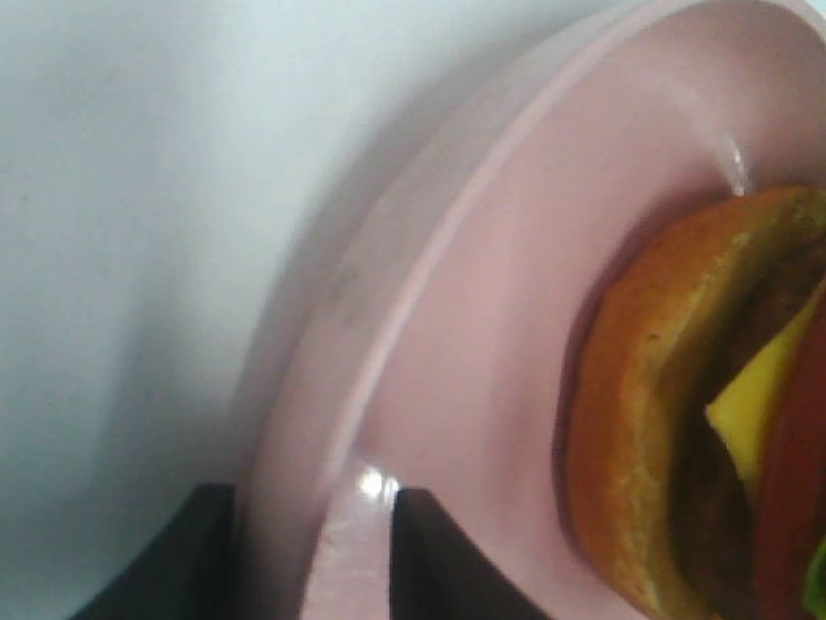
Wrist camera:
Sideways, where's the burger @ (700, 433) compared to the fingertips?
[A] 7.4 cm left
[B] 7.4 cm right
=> B
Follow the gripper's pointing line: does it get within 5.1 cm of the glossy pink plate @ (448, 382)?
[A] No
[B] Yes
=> B
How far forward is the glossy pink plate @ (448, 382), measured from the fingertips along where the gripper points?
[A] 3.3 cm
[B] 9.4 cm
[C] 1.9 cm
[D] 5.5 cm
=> A
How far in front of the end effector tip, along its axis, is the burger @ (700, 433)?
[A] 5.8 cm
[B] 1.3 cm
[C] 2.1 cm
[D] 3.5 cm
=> D
